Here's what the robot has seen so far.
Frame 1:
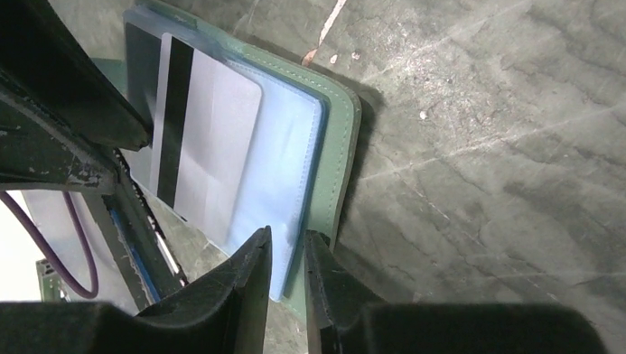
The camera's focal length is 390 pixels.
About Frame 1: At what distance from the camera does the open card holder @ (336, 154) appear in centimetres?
12.9 centimetres
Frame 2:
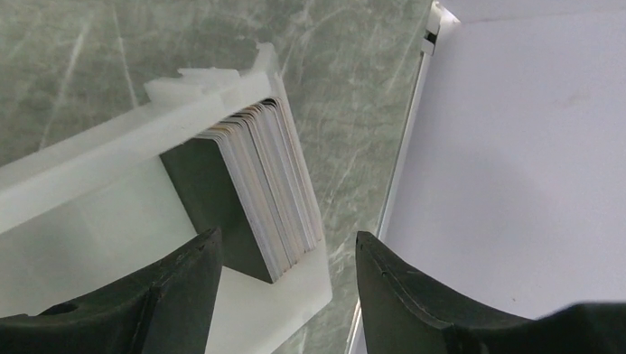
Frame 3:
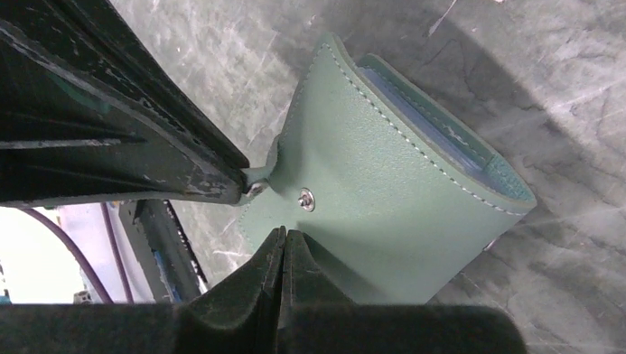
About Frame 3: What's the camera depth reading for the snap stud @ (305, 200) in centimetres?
13.6 centimetres
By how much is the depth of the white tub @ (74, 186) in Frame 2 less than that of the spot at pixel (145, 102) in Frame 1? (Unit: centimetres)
7.6 centimetres
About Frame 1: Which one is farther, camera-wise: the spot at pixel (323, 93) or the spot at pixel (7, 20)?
the spot at pixel (7, 20)
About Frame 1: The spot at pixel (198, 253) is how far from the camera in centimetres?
23.8 centimetres
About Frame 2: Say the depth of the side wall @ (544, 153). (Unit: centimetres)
30.6 centimetres
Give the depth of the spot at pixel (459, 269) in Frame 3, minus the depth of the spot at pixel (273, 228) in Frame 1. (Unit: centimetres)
-4.9 centimetres
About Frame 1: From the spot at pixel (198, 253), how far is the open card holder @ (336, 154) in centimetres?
14.5 centimetres
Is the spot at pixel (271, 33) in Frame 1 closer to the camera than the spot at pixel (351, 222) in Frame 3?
no
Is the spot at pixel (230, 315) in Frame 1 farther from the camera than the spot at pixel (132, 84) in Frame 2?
no
